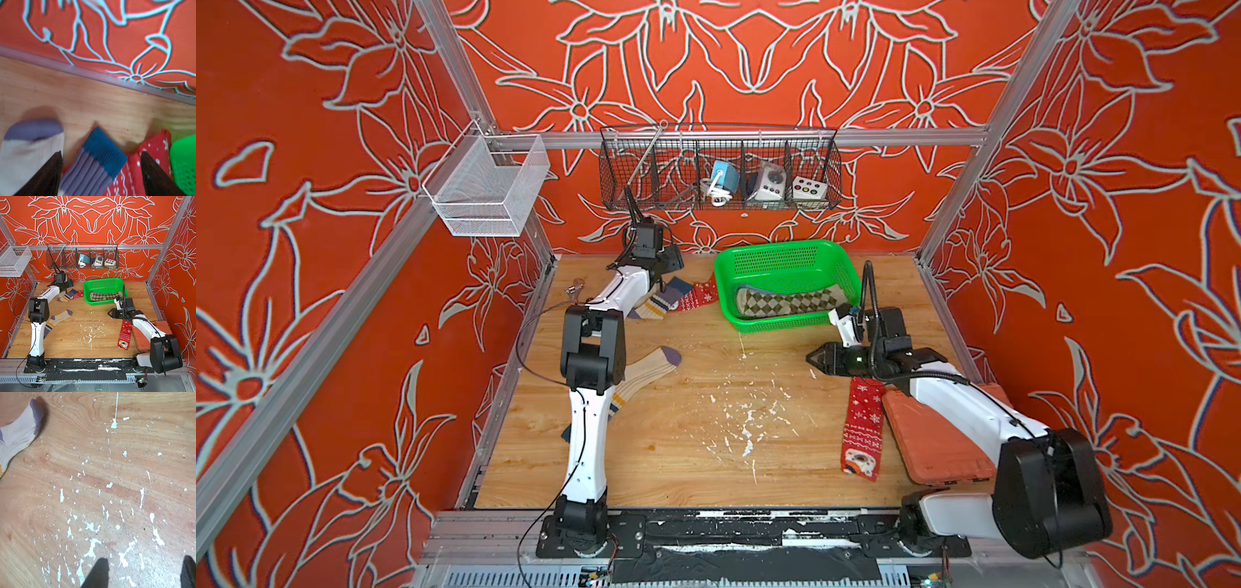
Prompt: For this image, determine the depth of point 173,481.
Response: 20.3 cm

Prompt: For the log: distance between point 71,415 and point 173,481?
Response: 20.7 cm

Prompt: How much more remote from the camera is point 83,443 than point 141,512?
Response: 7.8 cm

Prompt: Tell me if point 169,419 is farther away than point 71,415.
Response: no

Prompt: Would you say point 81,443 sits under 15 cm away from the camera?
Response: no

